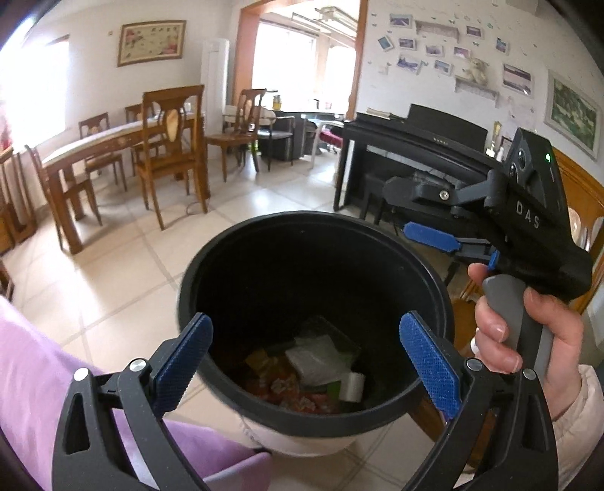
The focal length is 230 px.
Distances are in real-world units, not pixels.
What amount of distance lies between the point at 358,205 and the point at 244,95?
186.5 centimetres

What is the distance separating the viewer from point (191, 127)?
135.8cm

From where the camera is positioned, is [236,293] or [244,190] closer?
[236,293]

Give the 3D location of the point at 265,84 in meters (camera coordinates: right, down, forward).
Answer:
(-0.640, -2.791, 3.134)

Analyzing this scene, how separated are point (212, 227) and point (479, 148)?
1983mm

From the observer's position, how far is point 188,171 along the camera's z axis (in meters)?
2.053

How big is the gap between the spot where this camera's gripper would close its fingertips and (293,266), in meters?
0.209

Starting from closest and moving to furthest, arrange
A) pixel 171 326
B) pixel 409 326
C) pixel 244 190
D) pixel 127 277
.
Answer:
pixel 409 326, pixel 171 326, pixel 127 277, pixel 244 190

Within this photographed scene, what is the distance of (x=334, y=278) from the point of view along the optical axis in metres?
0.353

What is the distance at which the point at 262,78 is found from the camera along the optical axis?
302.6 cm

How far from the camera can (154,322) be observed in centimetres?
91.3

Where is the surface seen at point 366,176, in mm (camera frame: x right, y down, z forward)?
(404, -492, 1426)

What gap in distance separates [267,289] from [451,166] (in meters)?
1.361

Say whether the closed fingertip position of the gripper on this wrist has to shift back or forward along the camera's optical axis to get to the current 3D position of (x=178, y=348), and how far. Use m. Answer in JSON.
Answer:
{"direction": "back", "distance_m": 0.054}

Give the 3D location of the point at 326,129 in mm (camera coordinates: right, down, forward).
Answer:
(291, -1578, 2702)

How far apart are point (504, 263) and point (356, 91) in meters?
2.244

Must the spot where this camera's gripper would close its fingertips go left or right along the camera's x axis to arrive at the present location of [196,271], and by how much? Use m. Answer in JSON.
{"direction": "left", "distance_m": 0.105}

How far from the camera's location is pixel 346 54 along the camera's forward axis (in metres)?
3.128

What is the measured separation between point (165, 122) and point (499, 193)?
1685 millimetres

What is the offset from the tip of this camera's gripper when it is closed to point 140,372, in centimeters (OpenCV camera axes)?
(-5.4, 0.5, -7.4)

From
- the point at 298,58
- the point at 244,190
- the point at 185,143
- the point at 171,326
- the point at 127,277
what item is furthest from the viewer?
the point at 298,58

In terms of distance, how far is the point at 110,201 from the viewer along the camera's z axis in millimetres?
1816

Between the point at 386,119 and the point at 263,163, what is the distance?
187.2 centimetres

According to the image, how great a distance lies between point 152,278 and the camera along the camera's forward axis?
1126 millimetres

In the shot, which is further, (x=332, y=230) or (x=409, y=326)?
(x=332, y=230)

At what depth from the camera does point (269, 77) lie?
3.094 meters

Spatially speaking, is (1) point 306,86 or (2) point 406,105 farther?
(1) point 306,86
